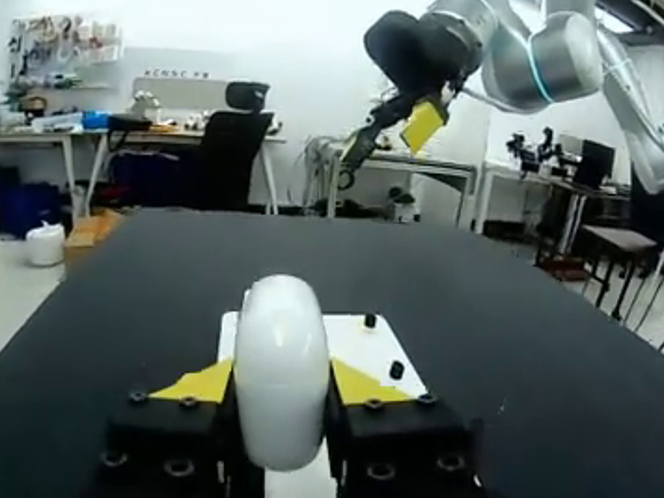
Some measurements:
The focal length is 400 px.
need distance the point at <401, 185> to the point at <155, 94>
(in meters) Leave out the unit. 2.21
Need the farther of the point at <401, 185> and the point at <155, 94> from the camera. point at <401, 185>
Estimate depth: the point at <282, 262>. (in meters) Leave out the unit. 0.52
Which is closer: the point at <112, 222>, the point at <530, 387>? point at <530, 387>
